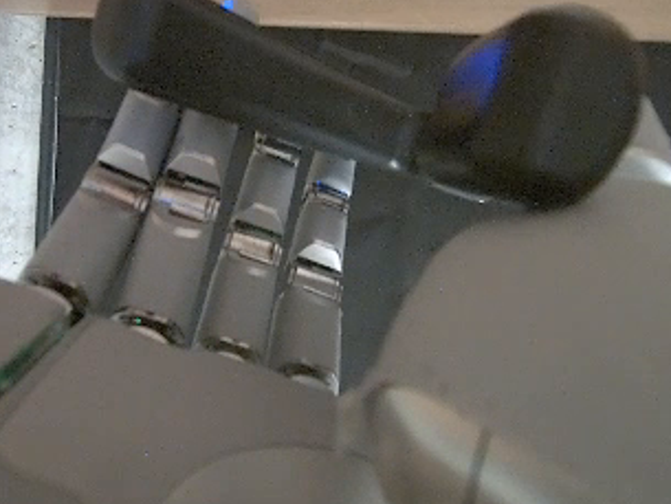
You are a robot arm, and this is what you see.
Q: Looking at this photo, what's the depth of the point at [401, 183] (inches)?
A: 18.1
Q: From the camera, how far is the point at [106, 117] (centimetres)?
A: 55.1
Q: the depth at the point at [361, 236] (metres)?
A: 0.474
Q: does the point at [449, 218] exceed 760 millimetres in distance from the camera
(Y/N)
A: N
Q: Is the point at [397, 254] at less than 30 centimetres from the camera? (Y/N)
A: N
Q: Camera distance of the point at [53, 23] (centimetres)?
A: 55.8
